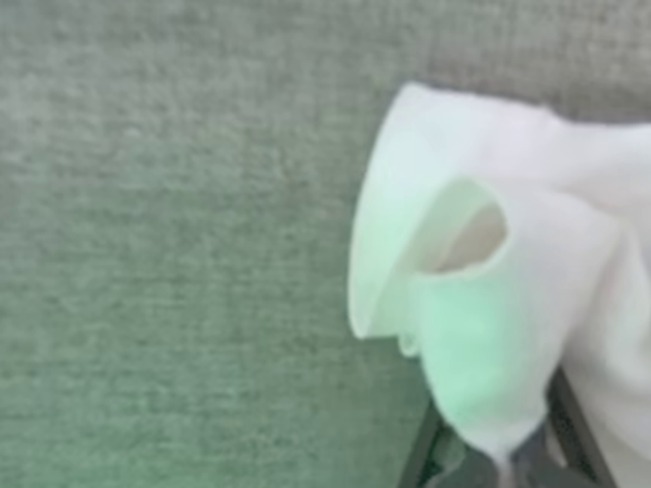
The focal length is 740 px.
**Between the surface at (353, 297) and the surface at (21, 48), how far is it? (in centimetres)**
It's about 4.4 centimetres.

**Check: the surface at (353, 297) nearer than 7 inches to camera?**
Yes.

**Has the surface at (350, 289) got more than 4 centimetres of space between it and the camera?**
Yes.

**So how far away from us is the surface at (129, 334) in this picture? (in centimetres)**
I'd say 9.3 centimetres.

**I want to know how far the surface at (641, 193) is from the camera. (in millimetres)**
About 78 millimetres.

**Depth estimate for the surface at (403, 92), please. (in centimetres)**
8.3 centimetres or so.

